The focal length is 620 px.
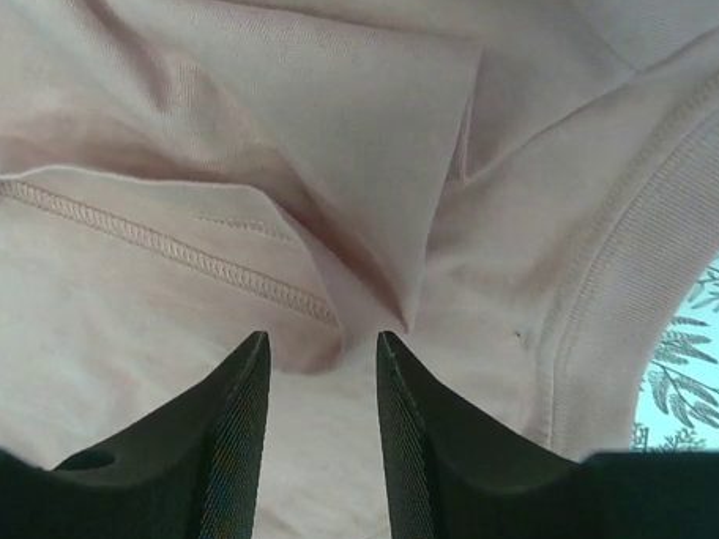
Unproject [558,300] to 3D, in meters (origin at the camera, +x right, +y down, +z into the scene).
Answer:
(0.056, 0.009, 0.177)

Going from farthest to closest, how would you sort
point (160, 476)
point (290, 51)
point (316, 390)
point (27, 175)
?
point (316, 390), point (27, 175), point (290, 51), point (160, 476)

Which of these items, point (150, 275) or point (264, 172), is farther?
point (150, 275)

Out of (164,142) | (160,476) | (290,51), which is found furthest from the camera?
(164,142)

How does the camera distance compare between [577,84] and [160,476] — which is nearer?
[160,476]

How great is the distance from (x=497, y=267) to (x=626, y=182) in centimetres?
4.1

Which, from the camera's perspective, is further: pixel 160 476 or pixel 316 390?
pixel 316 390

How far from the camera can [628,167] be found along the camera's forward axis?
152 millimetres

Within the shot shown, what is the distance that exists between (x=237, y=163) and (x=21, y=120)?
73 millimetres

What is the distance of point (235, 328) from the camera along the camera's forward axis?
210 millimetres

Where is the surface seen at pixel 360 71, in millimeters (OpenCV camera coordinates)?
(0, -44, 136)

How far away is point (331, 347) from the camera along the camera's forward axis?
0.202 m

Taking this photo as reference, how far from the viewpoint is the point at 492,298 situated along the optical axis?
18.3 centimetres

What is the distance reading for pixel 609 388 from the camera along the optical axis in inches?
7.08

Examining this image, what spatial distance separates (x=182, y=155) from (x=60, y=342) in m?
0.113

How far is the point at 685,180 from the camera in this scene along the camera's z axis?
5.92 inches

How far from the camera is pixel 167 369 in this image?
22.9 cm

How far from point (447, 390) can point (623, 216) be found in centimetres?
8.1

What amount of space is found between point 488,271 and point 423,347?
1.39 inches

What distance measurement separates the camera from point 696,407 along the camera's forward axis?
0.623ft

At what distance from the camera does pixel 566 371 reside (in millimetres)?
189

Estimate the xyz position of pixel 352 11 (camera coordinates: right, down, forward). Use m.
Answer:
(-0.002, -0.057, 0.136)

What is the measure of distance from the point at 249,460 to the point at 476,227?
92mm
